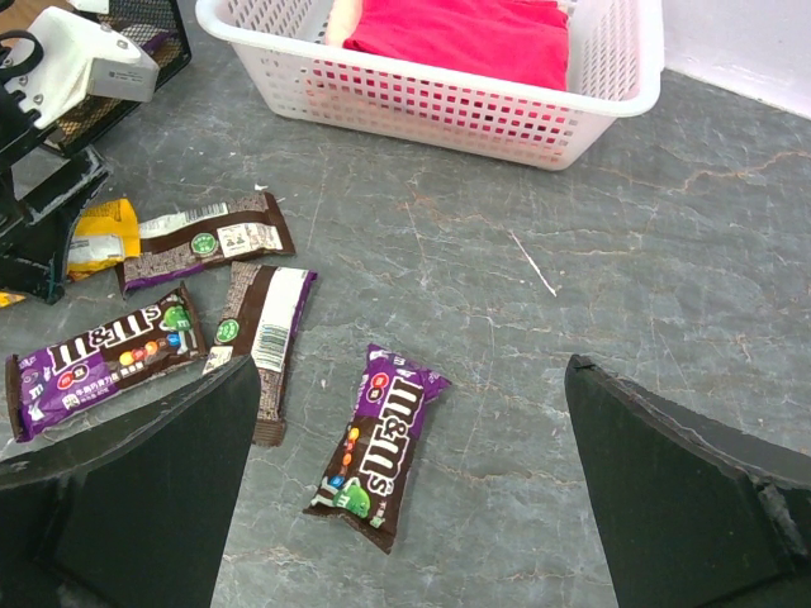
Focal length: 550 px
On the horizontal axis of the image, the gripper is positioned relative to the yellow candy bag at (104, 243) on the right.
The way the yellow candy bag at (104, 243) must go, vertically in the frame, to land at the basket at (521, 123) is up.
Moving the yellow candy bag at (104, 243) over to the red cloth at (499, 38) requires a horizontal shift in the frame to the right.
